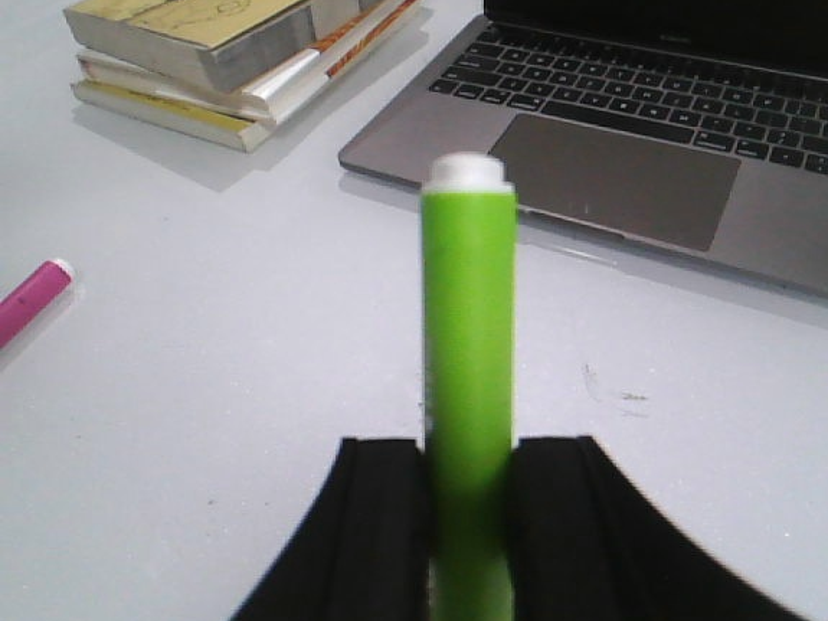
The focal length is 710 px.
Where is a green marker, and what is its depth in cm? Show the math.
Pixel: (468, 202)
Edges: (426, 407), (511, 407)
Size in the image = 511 - 426 = 85 px
True size ≈ 1.3 cm
Depth = focal length · true size / size in the image = 710 · 1.3 / 85 = 10.9 cm
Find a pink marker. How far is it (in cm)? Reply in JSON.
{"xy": [49, 280], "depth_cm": 35.4}
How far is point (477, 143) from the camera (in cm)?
42.7
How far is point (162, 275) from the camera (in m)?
0.372
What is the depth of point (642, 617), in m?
0.074
